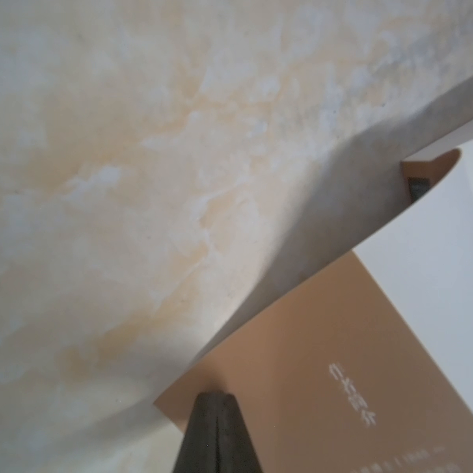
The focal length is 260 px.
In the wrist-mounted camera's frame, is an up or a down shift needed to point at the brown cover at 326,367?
up
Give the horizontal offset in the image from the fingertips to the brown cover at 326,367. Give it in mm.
right by 39 millimeters
